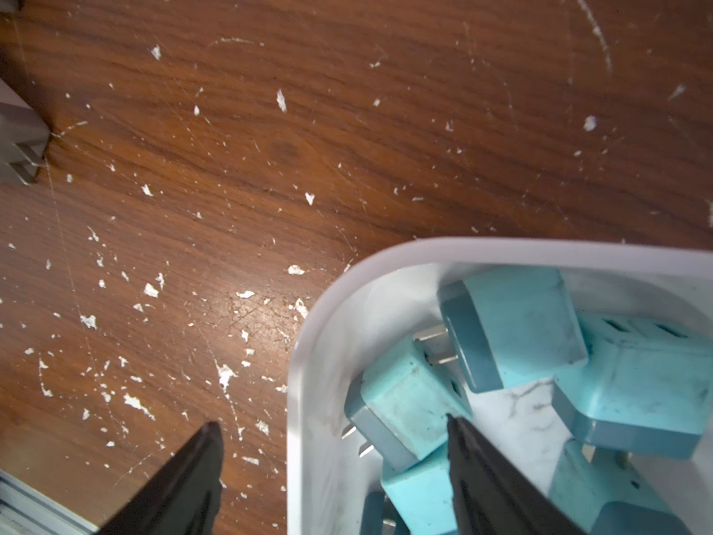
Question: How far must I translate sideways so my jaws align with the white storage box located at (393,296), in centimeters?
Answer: Right: 3.7 centimeters.

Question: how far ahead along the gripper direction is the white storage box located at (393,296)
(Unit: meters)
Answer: 0.067 meters.

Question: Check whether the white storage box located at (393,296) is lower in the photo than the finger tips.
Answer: No.

